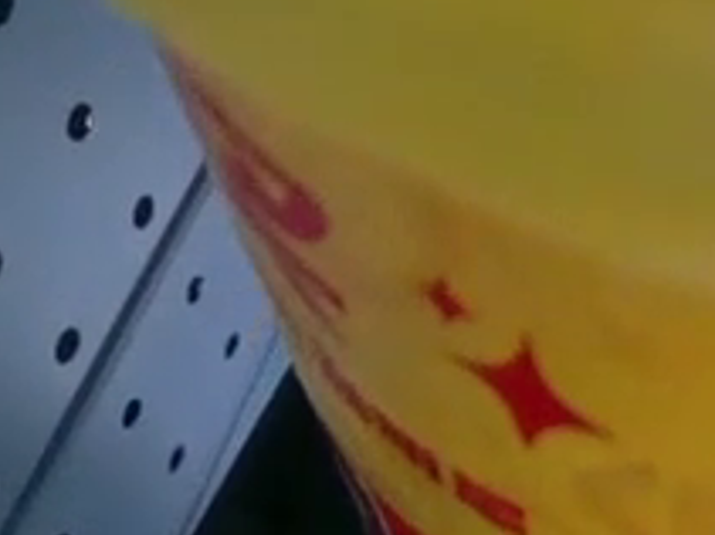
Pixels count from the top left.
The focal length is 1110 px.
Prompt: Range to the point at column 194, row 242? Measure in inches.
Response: 8.0 in

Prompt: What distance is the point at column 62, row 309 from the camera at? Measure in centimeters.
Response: 17.6 cm

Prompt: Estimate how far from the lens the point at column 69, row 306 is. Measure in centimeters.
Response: 17.8 cm

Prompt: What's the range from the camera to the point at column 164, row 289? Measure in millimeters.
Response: 199 mm

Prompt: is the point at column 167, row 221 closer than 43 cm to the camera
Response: yes

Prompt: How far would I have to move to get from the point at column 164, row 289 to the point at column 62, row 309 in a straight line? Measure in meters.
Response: 0.026 m

